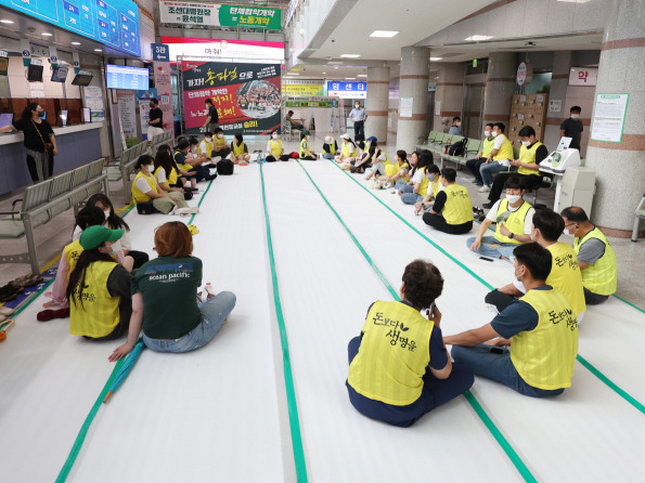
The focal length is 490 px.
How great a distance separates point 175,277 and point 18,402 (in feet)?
3.81

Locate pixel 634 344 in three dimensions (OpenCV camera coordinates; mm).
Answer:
(2393, 794, 3718)

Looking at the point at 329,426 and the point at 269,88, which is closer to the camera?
the point at 329,426

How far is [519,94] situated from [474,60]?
3.15 m

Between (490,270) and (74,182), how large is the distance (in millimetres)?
5113

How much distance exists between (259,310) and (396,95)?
25.0 metres

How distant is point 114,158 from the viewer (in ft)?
49.0

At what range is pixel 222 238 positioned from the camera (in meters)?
6.12

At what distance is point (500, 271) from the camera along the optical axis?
5203mm

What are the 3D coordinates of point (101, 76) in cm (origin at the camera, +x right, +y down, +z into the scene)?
(-651, -487, 1452)

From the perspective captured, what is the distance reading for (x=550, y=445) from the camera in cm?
263

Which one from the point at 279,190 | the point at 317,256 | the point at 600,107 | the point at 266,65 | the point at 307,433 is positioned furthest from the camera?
the point at 266,65

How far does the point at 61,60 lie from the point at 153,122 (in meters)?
2.61

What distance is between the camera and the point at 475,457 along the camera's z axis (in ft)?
8.33

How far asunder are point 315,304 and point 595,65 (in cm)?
1215

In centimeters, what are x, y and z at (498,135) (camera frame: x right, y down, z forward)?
(337, -203, 934)

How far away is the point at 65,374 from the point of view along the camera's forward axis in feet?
10.6

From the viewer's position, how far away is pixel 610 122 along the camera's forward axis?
21.6 ft

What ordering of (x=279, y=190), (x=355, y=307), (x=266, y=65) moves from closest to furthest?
(x=355, y=307) → (x=279, y=190) → (x=266, y=65)

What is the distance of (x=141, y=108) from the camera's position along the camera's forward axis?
1555 centimetres

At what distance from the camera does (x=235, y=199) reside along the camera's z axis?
838cm

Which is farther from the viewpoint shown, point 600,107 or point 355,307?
point 600,107

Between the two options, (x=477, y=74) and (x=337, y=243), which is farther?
(x=477, y=74)
